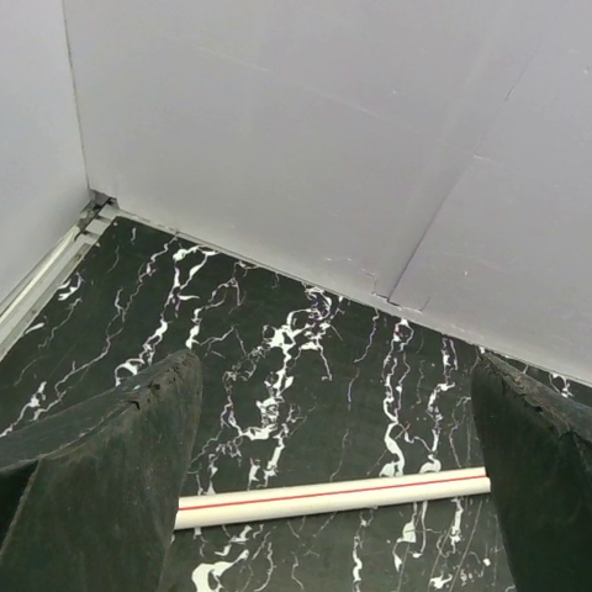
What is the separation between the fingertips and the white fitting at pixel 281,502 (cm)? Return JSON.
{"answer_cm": 35.5}
